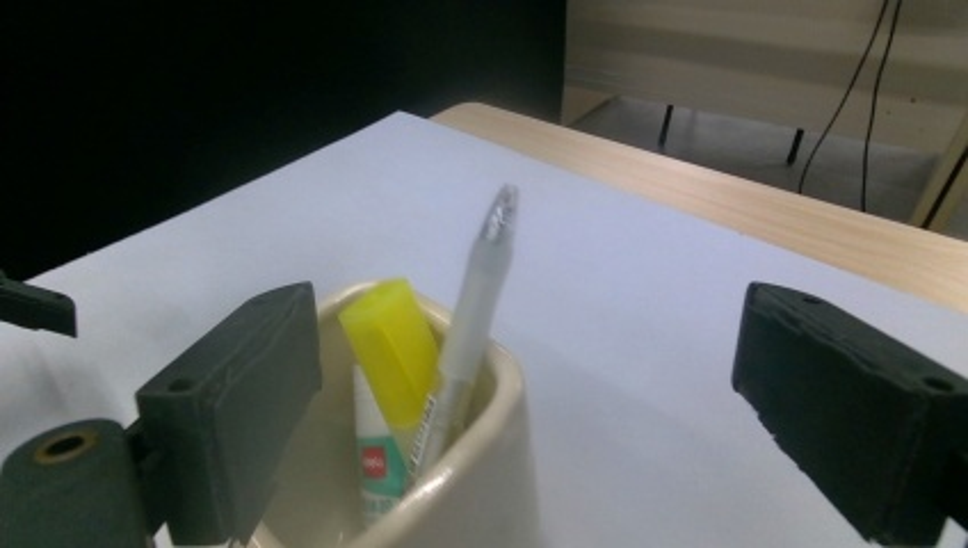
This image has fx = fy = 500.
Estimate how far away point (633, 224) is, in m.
0.354
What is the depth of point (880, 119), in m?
1.146
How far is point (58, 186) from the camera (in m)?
0.629
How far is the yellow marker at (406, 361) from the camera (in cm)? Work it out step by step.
Actual size ≈ 2.3 cm
Opposite edges: (368, 379), (437, 348)
Apparent size = √((437 - 368)² + (379 - 348)²) = 76 px
Distance from the camera = focal length · actual size / apparent size = 500 · 2.3 / 76 = 15.1 cm
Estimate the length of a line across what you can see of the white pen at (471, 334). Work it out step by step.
Actual size ≈ 1.2 cm
Opposite edges: (450, 328), (487, 339)
Apparent size = √((487 - 450)² + (339 - 328)²) = 39 px
